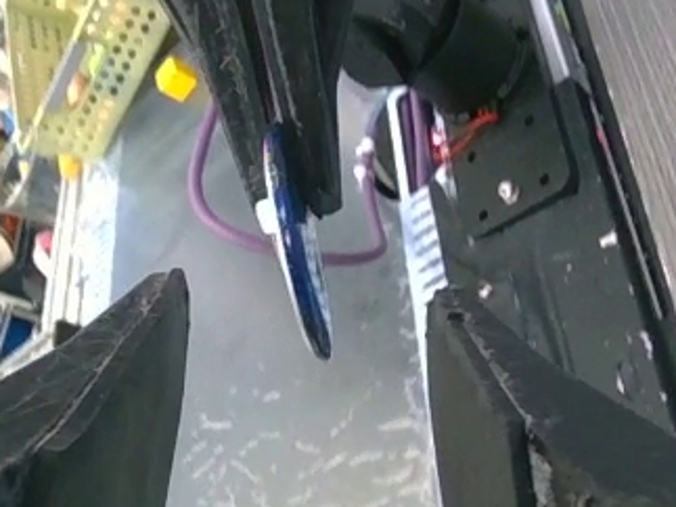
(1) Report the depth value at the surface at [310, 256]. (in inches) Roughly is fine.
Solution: 7
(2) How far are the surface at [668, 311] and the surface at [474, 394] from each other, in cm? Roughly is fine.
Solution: 34
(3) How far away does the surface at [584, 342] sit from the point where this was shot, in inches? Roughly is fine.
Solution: 17
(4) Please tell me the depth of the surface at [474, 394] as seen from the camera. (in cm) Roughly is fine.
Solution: 10
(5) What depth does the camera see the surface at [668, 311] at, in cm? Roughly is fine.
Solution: 41
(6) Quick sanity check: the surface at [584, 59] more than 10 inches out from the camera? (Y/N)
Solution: Y
